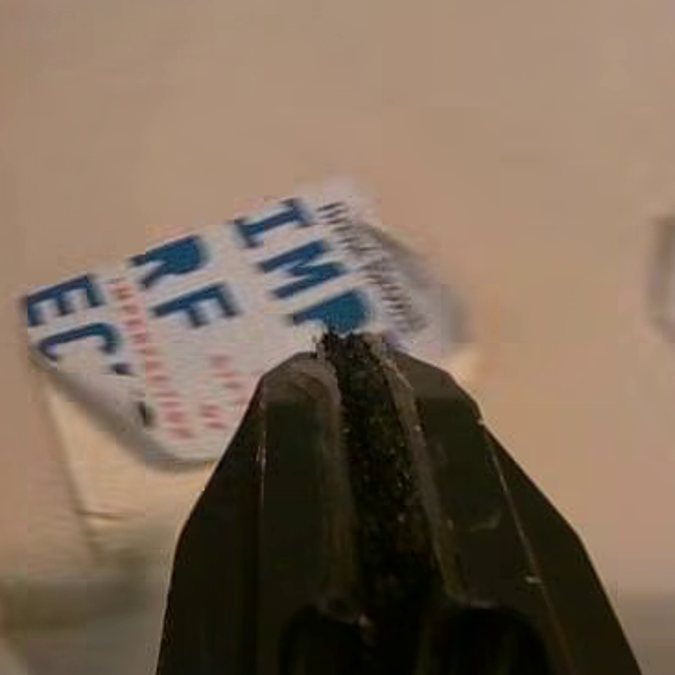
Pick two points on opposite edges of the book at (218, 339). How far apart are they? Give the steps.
Real span ≈ 17.8 cm
Edges: (66, 396), (421, 265)
Span in the image = √((421 − 66)² + (396 − 265)²) = 378 px
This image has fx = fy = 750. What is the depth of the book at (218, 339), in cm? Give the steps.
Distance from the camera = focal length × real span ÷ span in the image = 750 × 17.8 ÷ 378 = 35.3 cm
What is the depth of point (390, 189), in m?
0.413
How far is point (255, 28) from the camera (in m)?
0.483
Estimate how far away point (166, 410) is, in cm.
33.1
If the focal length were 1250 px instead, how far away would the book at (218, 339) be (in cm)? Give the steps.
Distance from the camera = focal length × real span ÷ span in the image = 1250 × 17.8 ÷ 378 = 58.9 cm
